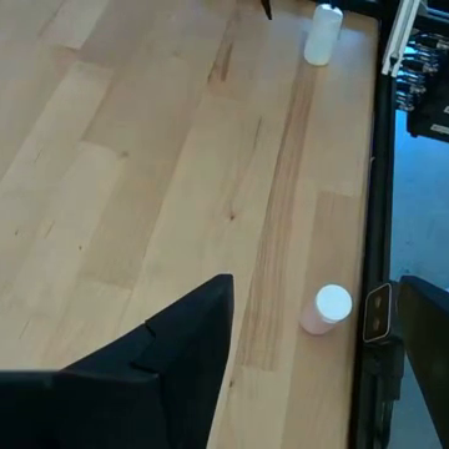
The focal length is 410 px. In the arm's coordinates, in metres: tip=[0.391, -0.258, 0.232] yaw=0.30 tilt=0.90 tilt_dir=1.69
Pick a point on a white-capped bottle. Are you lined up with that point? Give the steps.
White-capped bottle: pixel (327, 309)
Where the gripper would land if it went straight down: (229, 404)
Offset right in the picture ≈ 0.059 m
Offset up in the picture ≈ 0.056 m
Picture right, in the arm's axes = (cos(yaw), sin(yaw)) = (cos(0.30), sin(0.30)) = (0.955, 0.296)
Picture up, in the arm's axes = (-sin(yaw), cos(yaw)) = (-0.296, 0.955)
Move = offset right * picture right + offset up * picture up = 0.059 * (0.955, 0.296) + 0.056 * (-0.296, 0.955) = (0.040, 0.071) m
Target = tip + move = (0.391, -0.258) + (0.040, 0.071) = (0.431, -0.187) m
Distance to move = sqrt(0.040^2 + 0.071^2) = 0.081 m
Lined up (within 0.02 m)? 0.081 >= 0.02, so no
